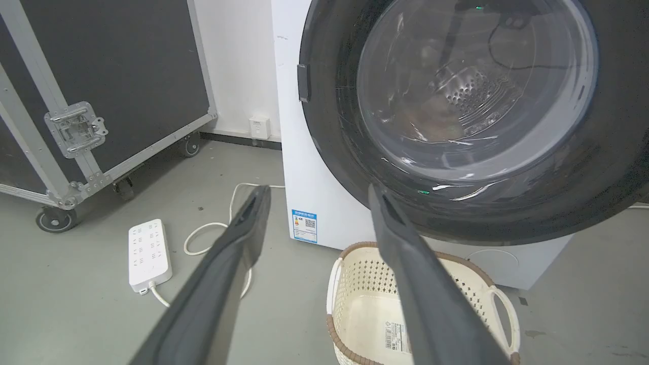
Operator: Identify the one closer to the camera: the point at <235, 70> or the door seen at <457, 102>.
[A] the point at <235, 70>
[B] the door seen at <457, 102>
Robot: B
Operator: Of the point at <513, 78> and the black wheeled flight case seen at <102, 76>, which is a longer way from the camera?
[A] the black wheeled flight case seen at <102, 76>
[B] the point at <513, 78>
Robot: A
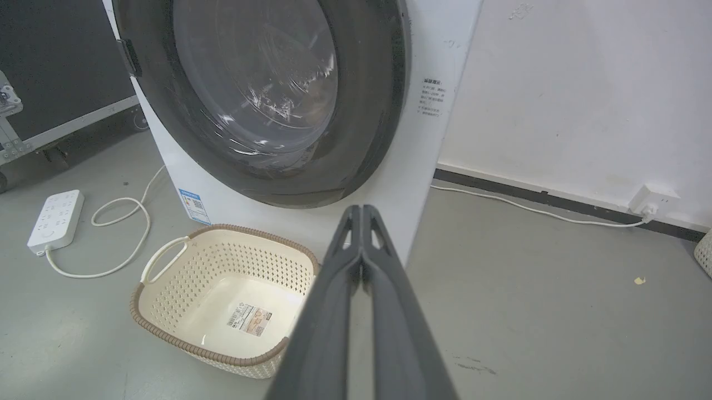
Operator: Identify the one closer to the camera: the point at <455, 52> or the door seen at <256, 84>.
[A] the door seen at <256, 84>
[B] the point at <455, 52>
Robot: B
Operator: Of the point at <173, 26> and the point at <639, 24>, which is a longer way from the camera?
[A] the point at <639, 24>
[B] the point at <173, 26>
Robot: A
